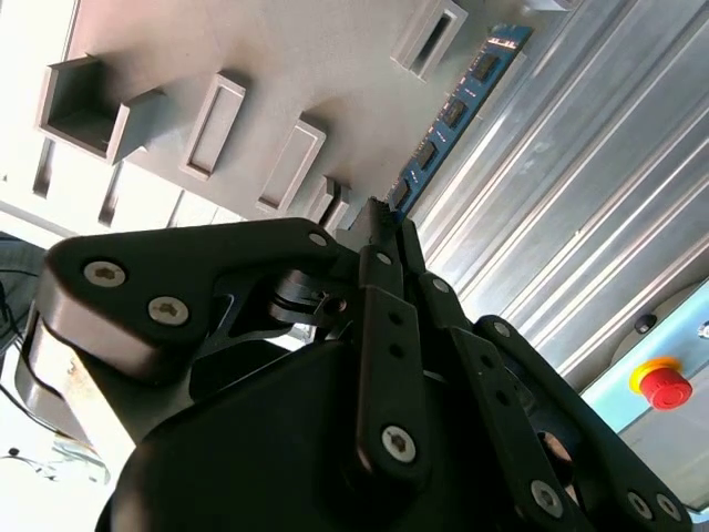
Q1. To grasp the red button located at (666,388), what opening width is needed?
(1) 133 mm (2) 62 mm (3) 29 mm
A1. 3

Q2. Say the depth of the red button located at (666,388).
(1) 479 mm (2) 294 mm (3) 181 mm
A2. 2

